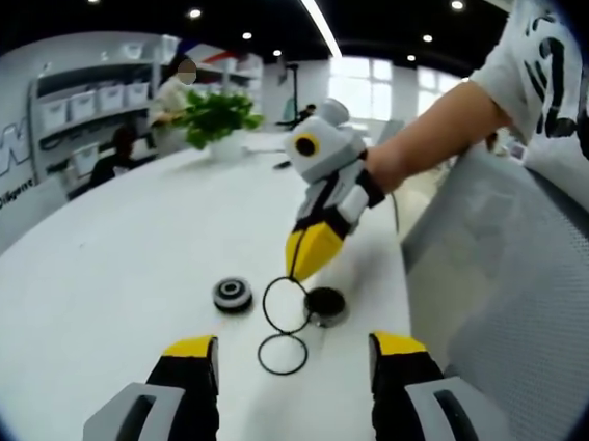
How much greater is the camera distance to the spot at pixel (267, 110) than to the spot at pixel (455, 222)? Answer: About 392.7 cm.
How far does the camera sit from the spot at pixel (255, 249)? Answer: About 31.0 cm.
Am I right that the spot at pixel (185, 120) is closer to the camera than the spot at pixel (257, 282), or not? Reply YES or NO. Answer: NO.
How much distance separates the camera from the spot at pixel (404, 95)? Answer: About 366.1 cm.
How far into the scene is the spot at pixel (314, 78), counting from the camera? Answer: About 395.3 cm.
Estimate the true distance between the spot at pixel (314, 78) and the spot at pixel (267, 110). Answer: About 122.2 cm.
